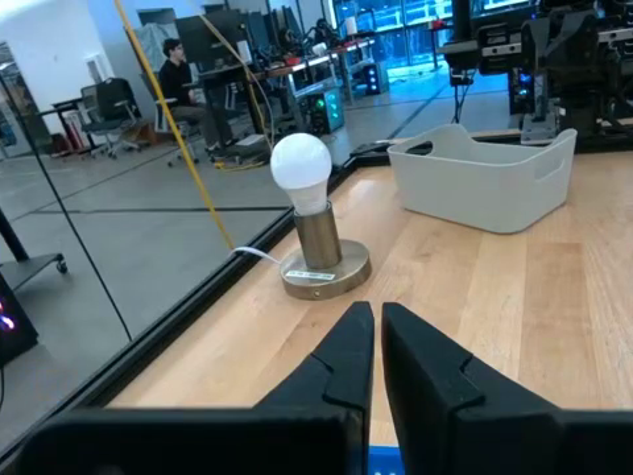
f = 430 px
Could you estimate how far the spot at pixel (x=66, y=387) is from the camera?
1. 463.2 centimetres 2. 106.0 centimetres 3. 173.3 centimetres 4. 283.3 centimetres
3
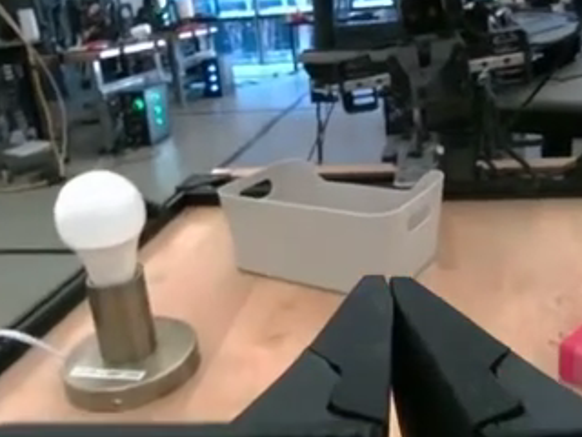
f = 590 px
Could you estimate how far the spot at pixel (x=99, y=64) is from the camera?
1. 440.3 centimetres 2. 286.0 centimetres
1
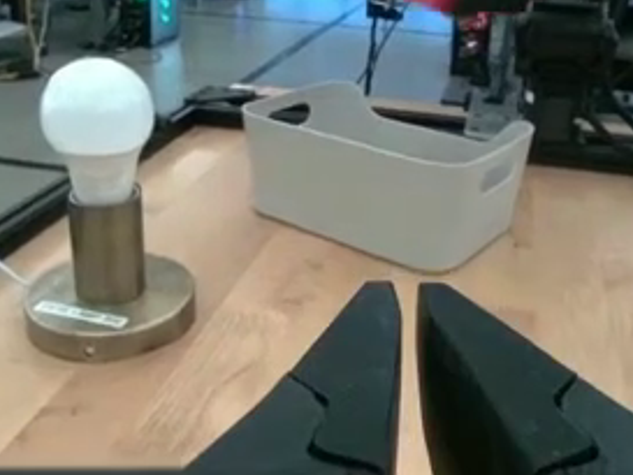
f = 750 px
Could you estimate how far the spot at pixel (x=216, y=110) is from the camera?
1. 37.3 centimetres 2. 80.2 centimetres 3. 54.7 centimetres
2
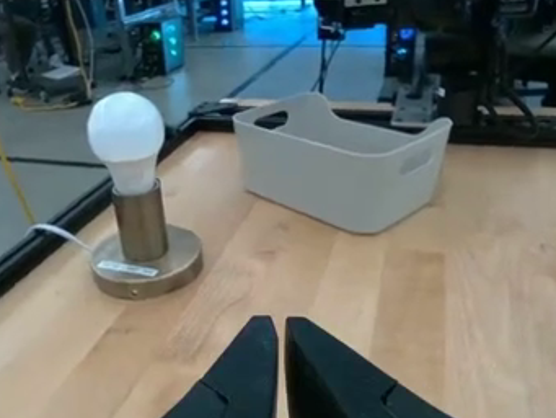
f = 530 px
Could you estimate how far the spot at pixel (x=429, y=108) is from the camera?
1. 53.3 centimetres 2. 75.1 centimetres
2
